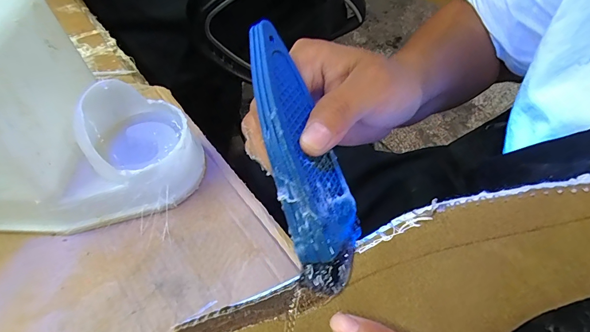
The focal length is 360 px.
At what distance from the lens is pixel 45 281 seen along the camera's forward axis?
0.973ft

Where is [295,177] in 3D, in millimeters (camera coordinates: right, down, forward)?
(0, 6, 172)

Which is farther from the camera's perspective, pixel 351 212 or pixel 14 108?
pixel 14 108

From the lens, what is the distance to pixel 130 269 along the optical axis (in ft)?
0.99

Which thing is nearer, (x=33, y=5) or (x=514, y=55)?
(x=33, y=5)

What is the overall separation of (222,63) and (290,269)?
1.925 ft

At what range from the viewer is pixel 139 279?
0.30m

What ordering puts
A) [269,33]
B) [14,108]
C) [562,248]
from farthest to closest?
[14,108]
[269,33]
[562,248]

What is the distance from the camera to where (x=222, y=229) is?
0.32m

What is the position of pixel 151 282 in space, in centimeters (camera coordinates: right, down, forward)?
(-11.9, 9.7, 29.7)

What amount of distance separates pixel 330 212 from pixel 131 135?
238mm

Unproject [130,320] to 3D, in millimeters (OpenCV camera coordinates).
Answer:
(-129, 122, 281)

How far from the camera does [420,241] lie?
159mm

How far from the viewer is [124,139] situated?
0.33 meters

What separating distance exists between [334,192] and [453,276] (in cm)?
6.8

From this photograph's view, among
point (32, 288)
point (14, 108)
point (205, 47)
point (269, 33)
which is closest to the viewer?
point (269, 33)

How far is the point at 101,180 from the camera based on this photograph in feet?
0.98

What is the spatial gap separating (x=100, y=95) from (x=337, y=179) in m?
0.23

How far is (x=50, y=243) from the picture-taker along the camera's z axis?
31.6 centimetres

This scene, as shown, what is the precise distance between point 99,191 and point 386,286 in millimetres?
245

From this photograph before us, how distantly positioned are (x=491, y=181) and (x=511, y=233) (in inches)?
6.02

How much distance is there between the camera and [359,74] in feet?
0.63

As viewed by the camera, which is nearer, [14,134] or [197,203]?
[14,134]
